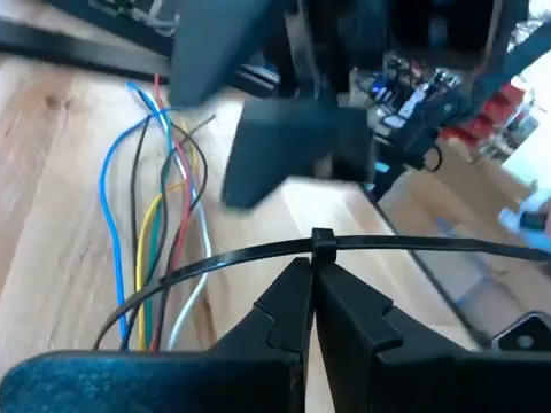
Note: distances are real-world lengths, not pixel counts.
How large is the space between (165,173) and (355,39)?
0.518 ft

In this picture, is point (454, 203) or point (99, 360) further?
point (454, 203)

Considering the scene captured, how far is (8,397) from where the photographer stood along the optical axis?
35mm

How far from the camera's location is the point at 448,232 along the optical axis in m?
2.627

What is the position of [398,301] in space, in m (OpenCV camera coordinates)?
(0.097, 0.074, 0.291)

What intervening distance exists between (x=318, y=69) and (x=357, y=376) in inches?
5.47

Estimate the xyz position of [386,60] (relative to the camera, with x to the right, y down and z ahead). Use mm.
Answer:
(51, -68, 173)

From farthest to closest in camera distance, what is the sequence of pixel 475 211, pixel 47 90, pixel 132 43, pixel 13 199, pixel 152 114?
pixel 475 211, pixel 132 43, pixel 152 114, pixel 47 90, pixel 13 199

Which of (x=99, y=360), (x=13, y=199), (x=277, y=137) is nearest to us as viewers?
(x=99, y=360)

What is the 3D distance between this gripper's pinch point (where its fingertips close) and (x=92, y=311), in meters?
0.099

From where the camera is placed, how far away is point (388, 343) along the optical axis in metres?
0.059

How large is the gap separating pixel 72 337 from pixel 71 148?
0.134 meters

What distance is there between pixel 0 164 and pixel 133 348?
0.402 ft

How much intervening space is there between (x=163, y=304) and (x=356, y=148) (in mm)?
119

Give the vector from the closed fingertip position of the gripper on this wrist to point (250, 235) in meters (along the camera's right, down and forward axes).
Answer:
(-0.027, 0.000, 0.146)

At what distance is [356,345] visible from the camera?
0.065m

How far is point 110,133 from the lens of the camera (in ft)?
0.875

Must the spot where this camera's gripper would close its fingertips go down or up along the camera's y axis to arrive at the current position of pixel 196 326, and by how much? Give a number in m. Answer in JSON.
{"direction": "down", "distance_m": 0.036}

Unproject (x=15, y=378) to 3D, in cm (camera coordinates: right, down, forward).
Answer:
(-2.5, 1.6, 3.5)

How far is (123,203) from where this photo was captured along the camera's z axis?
215 millimetres

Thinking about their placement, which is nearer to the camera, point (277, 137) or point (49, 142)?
point (277, 137)

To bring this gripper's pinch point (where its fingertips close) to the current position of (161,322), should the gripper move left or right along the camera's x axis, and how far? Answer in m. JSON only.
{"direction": "left", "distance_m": 0.061}

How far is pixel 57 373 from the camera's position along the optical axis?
3.4 cm

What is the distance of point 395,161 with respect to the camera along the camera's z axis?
68.7 cm

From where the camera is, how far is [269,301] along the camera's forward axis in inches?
2.95

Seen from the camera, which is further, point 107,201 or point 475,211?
point 475,211

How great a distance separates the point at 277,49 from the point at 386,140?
22.19 inches
